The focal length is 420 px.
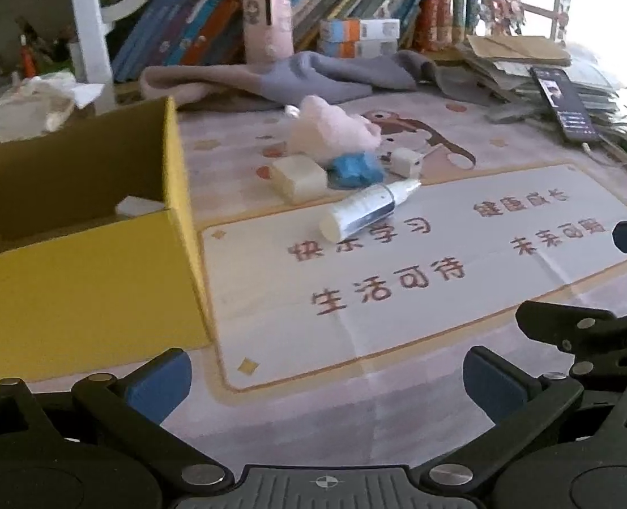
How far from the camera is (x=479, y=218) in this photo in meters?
0.408

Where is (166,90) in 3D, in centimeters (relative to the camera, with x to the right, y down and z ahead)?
(-22.5, -24.8, 58.3)

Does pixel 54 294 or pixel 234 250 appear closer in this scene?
pixel 54 294

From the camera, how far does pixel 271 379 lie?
10.86 inches

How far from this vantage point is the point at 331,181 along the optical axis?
463 millimetres

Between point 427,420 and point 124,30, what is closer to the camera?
point 427,420

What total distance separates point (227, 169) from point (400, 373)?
12.97 inches

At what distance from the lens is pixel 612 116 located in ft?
1.862

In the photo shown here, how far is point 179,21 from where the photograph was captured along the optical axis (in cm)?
66.2

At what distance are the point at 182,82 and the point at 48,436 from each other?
641mm

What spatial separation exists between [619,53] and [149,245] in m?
1.566

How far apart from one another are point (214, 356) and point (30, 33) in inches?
33.26

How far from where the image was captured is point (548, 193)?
0.446 m

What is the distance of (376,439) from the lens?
0.798 ft

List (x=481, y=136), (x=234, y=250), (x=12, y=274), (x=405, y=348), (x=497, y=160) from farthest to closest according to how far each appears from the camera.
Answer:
(x=481, y=136) → (x=497, y=160) → (x=234, y=250) → (x=405, y=348) → (x=12, y=274)

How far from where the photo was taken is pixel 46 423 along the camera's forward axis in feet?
0.222

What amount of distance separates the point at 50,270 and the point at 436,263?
11.77 inches

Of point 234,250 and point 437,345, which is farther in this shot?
point 234,250

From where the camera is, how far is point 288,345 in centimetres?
29.8

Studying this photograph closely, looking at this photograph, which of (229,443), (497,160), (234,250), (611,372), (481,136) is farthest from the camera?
(481,136)

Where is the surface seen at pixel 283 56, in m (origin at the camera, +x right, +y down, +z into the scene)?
(-0.054, -0.344, 0.678)

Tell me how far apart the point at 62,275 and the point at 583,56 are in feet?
3.336

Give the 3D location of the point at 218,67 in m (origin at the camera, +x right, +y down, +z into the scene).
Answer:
(-0.151, -0.293, 0.605)
